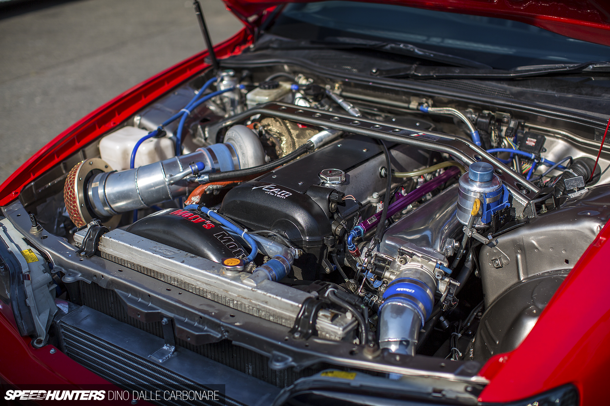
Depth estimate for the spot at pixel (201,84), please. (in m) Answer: 2.491 meters.
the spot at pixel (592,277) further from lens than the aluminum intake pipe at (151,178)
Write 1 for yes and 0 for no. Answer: 0
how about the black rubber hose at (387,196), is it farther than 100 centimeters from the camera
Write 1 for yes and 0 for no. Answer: 1
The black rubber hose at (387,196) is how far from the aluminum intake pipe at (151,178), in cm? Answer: 62.5 centimeters.
